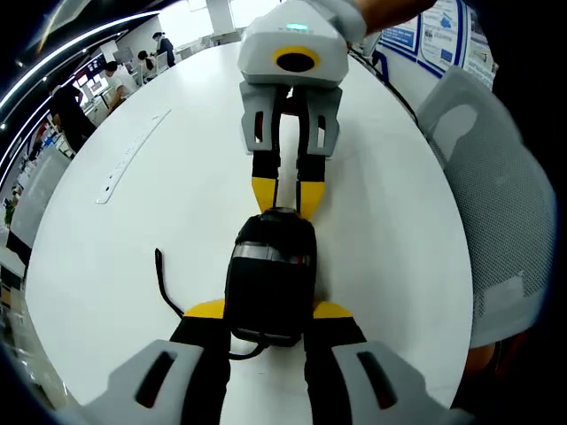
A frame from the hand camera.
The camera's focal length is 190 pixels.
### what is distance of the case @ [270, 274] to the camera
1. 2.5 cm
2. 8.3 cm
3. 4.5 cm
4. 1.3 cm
2

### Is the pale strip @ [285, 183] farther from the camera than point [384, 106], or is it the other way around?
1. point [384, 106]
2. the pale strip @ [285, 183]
1

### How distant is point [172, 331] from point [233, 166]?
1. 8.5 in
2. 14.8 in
1

